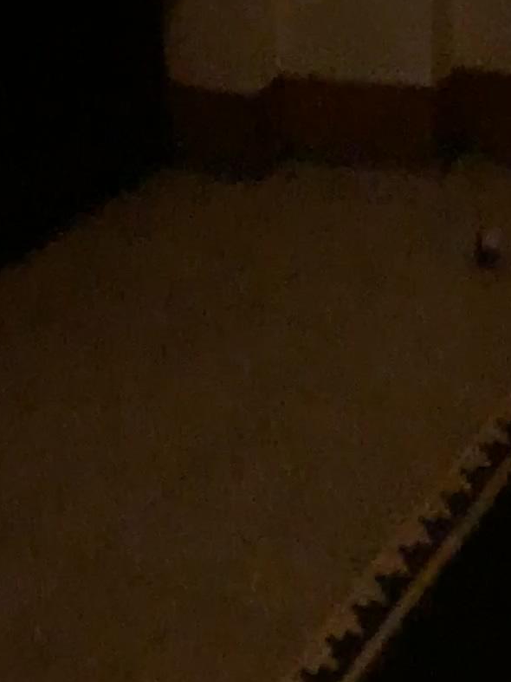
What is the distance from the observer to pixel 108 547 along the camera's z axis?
2.22m

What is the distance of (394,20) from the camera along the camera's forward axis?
3.30 m

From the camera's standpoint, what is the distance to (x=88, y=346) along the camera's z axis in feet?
9.00

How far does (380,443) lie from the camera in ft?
7.94

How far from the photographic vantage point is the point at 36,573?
7.13 feet

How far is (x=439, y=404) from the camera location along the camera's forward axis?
2.51 m

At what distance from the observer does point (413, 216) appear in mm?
3156
